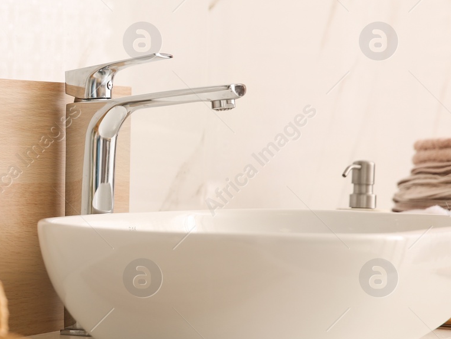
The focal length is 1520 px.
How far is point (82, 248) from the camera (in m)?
1.340
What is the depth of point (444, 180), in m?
2.021
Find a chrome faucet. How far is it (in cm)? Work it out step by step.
Location: (108, 132)
Opposite edges: (61, 331), (159, 52)
Apparent size = sqrt((159 - 61)**2 + (331 - 52)**2) = 296 px
True size ~ 30.2 cm
Depth = focal length * true size / apparent size = 1520 * 30.2 / 296 = 155.1 cm
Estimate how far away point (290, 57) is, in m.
2.096
